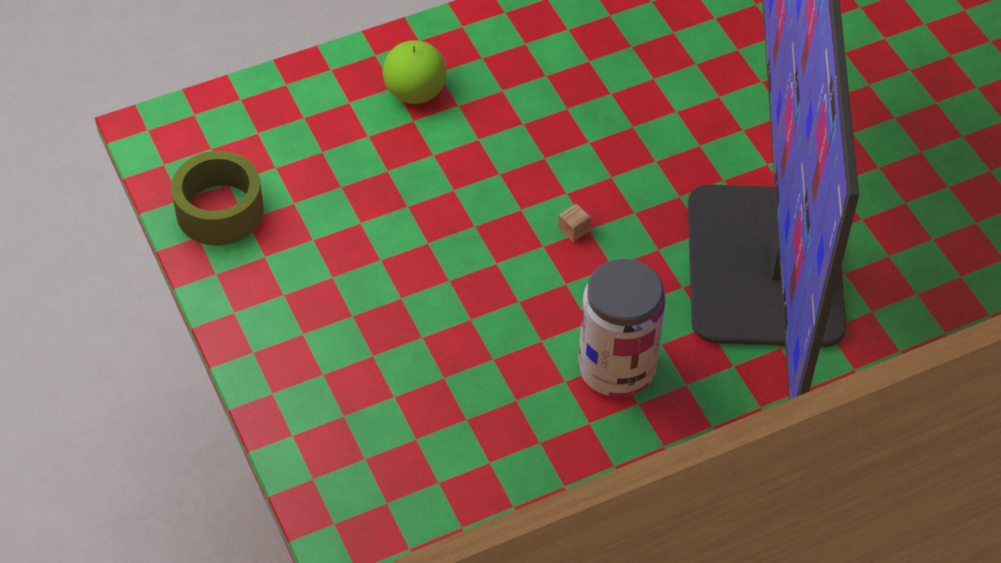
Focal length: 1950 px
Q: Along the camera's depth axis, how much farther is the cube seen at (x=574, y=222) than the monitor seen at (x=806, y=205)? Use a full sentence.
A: How much farther the cube seen at (x=574, y=222) is than the monitor seen at (x=806, y=205) from the camera: 0.34 m.
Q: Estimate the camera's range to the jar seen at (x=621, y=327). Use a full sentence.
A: Relative to the camera, the jar seen at (x=621, y=327) sits at a depth of 1.99 m.
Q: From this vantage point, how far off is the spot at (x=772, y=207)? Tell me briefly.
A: The spot at (x=772, y=207) is at a depth of 2.24 m.
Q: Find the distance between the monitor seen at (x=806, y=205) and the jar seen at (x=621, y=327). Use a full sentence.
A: As the crow flies, the monitor seen at (x=806, y=205) to the jar seen at (x=621, y=327) is 0.24 m.
